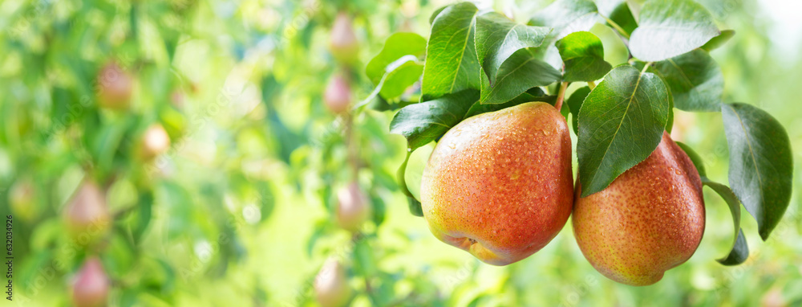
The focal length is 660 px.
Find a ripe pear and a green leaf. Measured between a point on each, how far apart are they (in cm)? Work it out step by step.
Ripe pear: at (500, 182), depth ~ 32.7 cm
Green leaf: at (758, 163), depth ~ 35.1 cm
Difference in the image plane ~ 14.0 cm
Depth difference = 35.1 - 32.7 = 2.4 cm
Total distance = sqrt(difference in the image plane**2 + depth difference**2) = sqrt(14.0**2 + 2.4**2) = 14.2 cm
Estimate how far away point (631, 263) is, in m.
0.339
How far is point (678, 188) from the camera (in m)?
0.337
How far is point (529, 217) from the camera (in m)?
0.326
